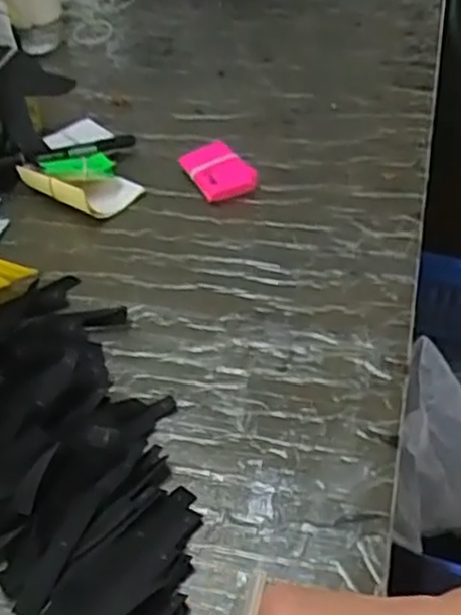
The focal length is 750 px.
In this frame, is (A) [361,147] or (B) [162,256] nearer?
(B) [162,256]

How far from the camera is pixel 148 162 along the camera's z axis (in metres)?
0.73

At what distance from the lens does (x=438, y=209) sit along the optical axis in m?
1.69

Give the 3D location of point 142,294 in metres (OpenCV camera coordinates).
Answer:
(-0.073, -0.010, 0.611)

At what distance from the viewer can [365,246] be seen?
634 mm

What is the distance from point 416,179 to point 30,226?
1.157ft

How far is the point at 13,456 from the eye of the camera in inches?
18.20

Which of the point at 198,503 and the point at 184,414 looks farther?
the point at 184,414

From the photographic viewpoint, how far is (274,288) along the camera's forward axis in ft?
2.00

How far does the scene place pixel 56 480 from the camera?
45.8 cm

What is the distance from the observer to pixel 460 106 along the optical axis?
1513 millimetres

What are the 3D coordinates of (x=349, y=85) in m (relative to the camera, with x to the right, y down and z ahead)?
(0.126, -0.236, 0.851)

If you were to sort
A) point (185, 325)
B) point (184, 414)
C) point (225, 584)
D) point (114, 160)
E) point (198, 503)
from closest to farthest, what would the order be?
point (225, 584)
point (198, 503)
point (184, 414)
point (185, 325)
point (114, 160)

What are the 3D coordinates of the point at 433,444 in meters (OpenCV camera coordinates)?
(0.166, 0.114, 0.617)

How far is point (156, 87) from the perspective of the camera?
2.816ft

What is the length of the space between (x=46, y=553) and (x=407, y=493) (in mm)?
293

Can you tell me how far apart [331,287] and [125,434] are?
21.1 cm

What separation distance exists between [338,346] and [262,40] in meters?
0.52

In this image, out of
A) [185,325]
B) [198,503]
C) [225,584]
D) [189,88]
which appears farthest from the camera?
[189,88]

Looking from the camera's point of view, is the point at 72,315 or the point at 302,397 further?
the point at 72,315

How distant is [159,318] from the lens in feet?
1.92

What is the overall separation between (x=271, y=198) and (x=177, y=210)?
3.36 inches

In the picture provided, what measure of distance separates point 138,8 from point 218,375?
2.167 ft
